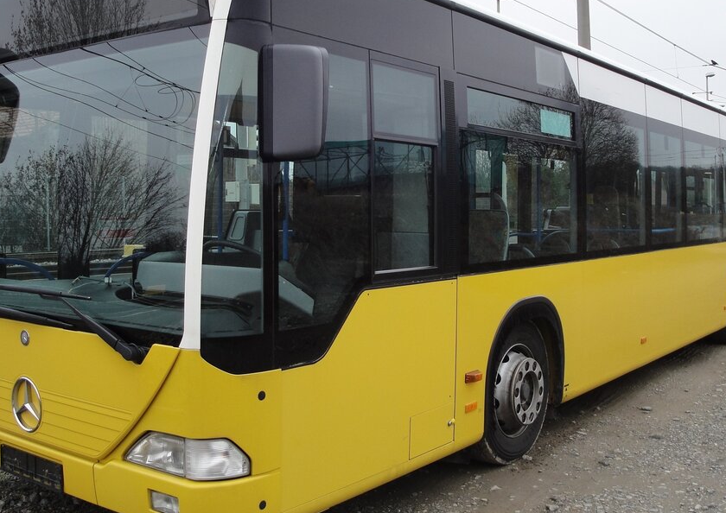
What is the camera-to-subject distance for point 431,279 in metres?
4.21

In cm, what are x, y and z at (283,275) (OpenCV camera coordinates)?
(-34, 8, 325)

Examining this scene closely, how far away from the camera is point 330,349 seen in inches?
138

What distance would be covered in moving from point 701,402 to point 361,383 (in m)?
4.65

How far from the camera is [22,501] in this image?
4418 millimetres

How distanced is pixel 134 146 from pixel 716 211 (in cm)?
784

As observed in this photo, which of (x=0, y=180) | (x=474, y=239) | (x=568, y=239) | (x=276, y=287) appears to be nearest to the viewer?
(x=276, y=287)

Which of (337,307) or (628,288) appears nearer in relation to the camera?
(337,307)

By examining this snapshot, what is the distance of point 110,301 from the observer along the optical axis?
3.29 m

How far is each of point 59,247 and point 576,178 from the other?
3872 millimetres

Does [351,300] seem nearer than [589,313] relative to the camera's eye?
Yes

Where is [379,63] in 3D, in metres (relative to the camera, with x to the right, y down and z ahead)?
(0.09, -1.00, 3.90)

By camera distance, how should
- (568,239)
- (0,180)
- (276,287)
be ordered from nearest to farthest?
(276,287) → (0,180) → (568,239)

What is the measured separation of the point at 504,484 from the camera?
16.2 ft

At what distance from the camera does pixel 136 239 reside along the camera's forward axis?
3.26 metres

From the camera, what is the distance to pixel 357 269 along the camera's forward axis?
3.67m

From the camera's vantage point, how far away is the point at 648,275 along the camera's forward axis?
7.14m

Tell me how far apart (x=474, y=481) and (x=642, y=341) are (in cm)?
286

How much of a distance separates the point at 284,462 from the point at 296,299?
27.8 inches

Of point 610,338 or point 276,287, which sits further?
point 610,338

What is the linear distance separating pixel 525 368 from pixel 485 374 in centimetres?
52

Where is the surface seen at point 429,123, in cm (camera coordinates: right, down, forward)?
(38, -75, 426)

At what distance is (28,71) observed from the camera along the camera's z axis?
12.2 ft
